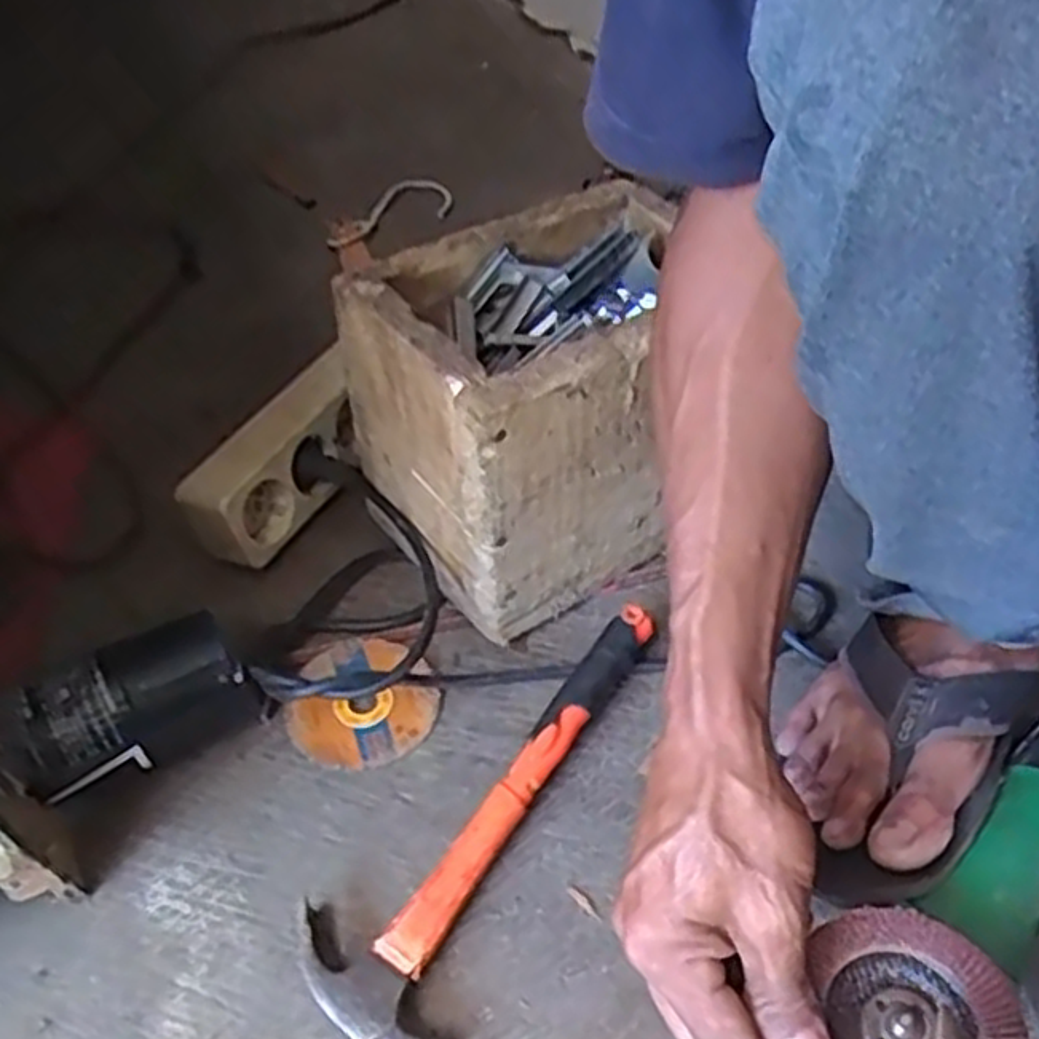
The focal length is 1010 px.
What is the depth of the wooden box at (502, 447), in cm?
58.8
